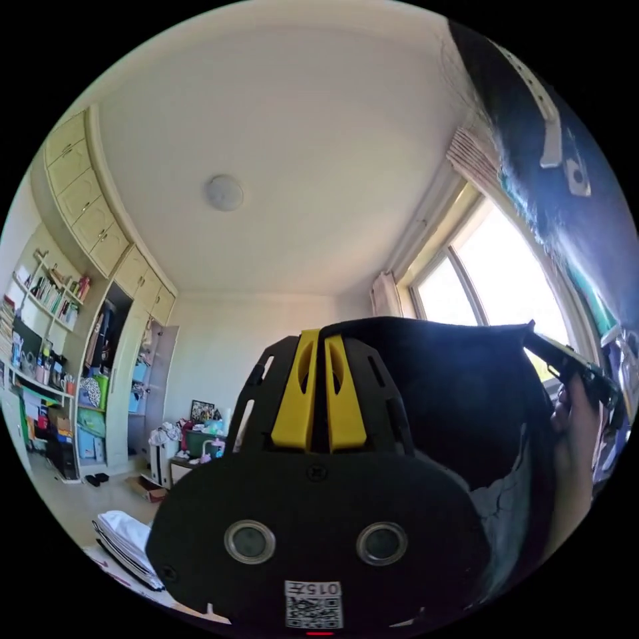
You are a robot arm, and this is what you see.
(1) Point [366, 402] and point [381, 173]: distance, in centimetres?
Solution: 187
(2) Point [195, 399] and point [274, 330]: distance, in centimetres?
Solution: 144
(3) Point [193, 411] and point [200, 395]: distance, in centimetres?
Solution: 23
(4) farther from camera: point [381, 173] or point [195, 399]?
Solution: point [195, 399]
(5) Find which of point [274, 330] and point [366, 402] lies farther from the camera.
Solution: point [274, 330]
(6) What's the depth to point [193, 411], in centimetres?
Solution: 192
(7) Less than 400 centimeters between the lens and point [230, 240]? Write 1 for yes and 0 for no.
Solution: 1
(8) What is the distance between the camera and point [200, 395], in centimetres?
Solution: 203
